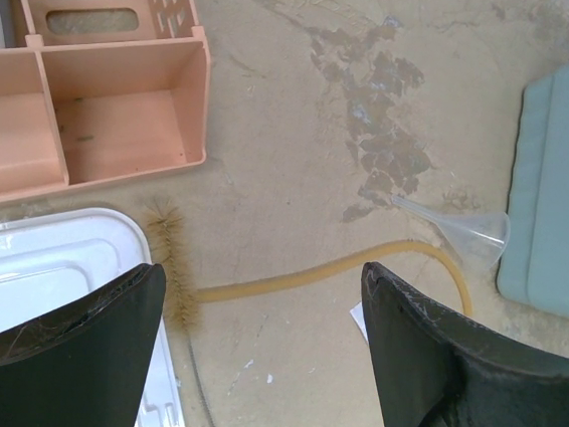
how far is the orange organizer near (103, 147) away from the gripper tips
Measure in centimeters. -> 19.0 cm in a straight line.
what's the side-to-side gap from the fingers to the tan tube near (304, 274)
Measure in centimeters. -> Probably 2.4 cm right.
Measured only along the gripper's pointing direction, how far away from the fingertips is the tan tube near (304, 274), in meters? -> Approximately 0.110 m.
